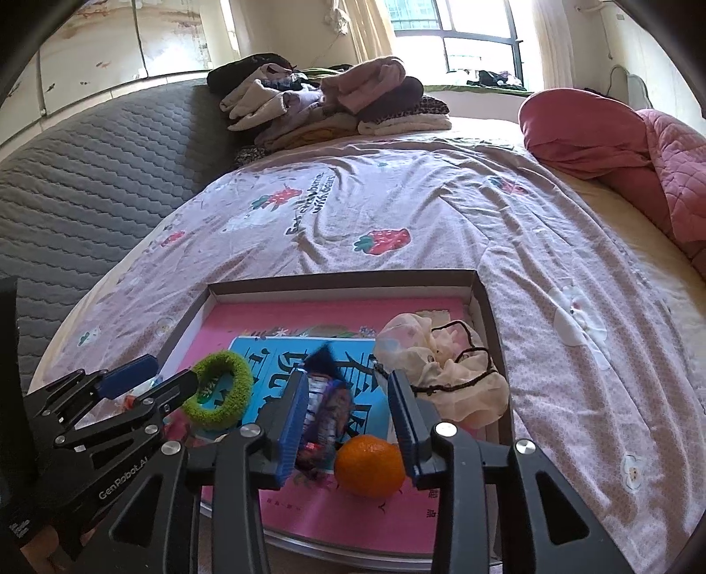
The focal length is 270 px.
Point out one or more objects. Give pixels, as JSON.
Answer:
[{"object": "blurred packet", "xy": [327, 411]}]

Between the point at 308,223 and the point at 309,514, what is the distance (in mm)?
379

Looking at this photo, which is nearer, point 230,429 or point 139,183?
point 230,429

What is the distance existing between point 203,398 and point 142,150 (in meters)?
0.97

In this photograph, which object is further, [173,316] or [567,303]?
[173,316]

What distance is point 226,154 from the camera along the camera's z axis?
1008mm

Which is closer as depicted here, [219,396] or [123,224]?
[219,396]

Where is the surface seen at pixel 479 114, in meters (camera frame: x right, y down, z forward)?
(1.222, -1.837, 1.847)

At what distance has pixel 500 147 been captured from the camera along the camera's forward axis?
477mm

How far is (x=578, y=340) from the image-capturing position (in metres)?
0.17

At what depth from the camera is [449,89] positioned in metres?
1.76

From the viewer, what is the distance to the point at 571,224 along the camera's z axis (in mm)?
285

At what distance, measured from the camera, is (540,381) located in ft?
0.54

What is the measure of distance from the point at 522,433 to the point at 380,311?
6.31 inches

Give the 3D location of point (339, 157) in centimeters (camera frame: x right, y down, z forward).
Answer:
(-2.9, -40.9, 65.3)

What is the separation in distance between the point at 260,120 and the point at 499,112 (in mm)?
2249

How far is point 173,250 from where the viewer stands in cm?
46.4

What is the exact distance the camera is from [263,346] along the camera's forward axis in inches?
9.65
